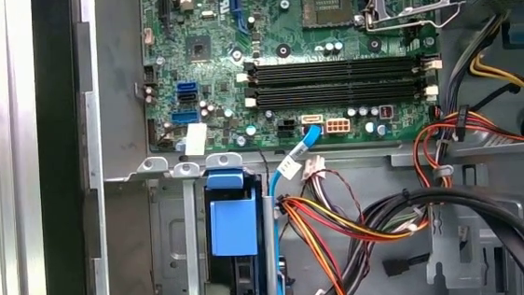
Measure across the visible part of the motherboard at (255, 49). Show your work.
Actual size ≈ 24.6 cm
Endpoints: (144, 49), (437, 49)
Apparent size = 437 - 144 = 293 px
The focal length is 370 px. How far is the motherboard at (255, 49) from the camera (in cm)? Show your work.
Depth = focal length · actual size / apparent size = 370 · 24.6 / 293 = 31.1 cm
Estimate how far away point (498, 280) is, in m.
0.301
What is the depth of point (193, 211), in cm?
17.8
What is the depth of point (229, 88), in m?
0.313
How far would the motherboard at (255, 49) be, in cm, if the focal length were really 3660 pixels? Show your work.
Depth = focal length · actual size / apparent size = 3660 · 24.6 / 293 = 307.3 cm
